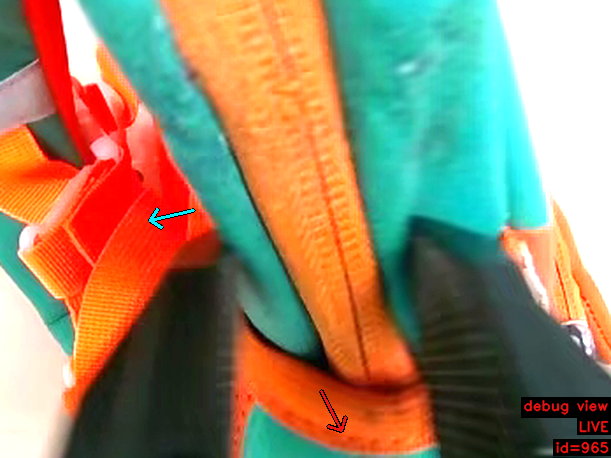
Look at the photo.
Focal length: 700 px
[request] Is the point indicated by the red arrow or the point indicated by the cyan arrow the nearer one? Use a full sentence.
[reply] Between the point indicated by the red arrow and the point indicated by the cyan arrow, the one more in the foreground is the point indicated by the red arrow.
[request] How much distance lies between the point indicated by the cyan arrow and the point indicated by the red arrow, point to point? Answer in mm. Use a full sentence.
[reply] The vector from the point indicated by the cyan arrow to the point indicated by the red arrow has a length of 69 millimetres.
